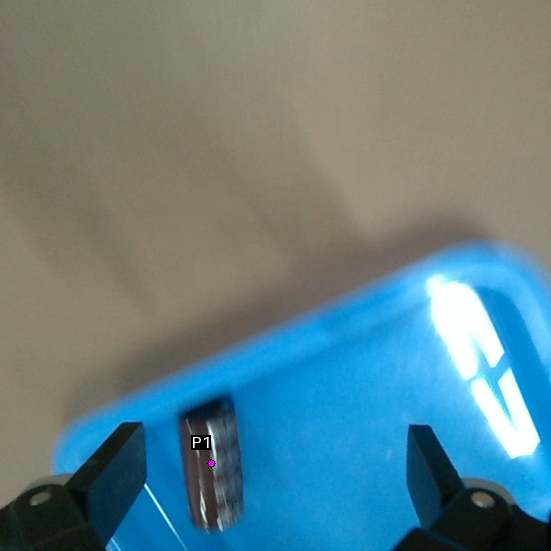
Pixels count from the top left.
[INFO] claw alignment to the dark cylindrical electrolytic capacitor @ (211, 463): Left by 37 mm, down by 36 mm
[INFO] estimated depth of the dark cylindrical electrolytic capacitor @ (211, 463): 225 mm
